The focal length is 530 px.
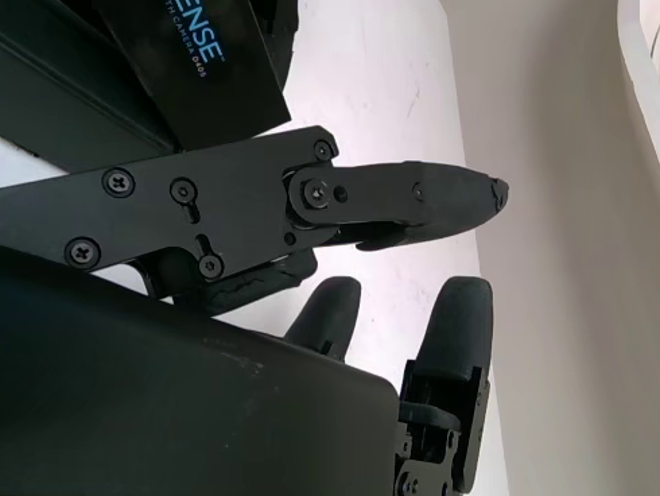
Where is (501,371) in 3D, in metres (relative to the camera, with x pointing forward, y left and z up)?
(0.615, -0.203, -0.146)

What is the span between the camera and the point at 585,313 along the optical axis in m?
0.590

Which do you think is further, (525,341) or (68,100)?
(525,341)

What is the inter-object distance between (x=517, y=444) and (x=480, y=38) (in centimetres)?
56.6

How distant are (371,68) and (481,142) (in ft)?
0.948

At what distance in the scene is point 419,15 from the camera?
70.6 cm

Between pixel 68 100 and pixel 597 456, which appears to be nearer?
pixel 68 100

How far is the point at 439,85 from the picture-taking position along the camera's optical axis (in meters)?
0.704

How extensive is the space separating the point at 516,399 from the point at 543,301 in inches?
4.70

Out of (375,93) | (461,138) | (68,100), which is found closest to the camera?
(68,100)

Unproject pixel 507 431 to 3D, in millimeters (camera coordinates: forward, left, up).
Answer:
(592, -203, -210)

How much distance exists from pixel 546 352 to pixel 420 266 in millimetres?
232

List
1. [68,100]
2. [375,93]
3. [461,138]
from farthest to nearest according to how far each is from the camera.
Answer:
1. [461,138]
2. [375,93]
3. [68,100]

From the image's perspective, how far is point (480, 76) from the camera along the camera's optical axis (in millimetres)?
758

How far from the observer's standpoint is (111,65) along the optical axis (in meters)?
0.167

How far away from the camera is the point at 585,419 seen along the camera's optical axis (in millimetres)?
558

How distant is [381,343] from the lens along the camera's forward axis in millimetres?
371

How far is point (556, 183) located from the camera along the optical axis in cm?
65.2

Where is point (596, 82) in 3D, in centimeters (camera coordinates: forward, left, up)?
(65.7, -34.1, 21.2)

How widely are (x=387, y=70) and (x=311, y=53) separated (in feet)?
0.540

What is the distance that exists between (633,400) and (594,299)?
4.55 inches

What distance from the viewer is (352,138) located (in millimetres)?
416

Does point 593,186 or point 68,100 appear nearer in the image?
point 68,100
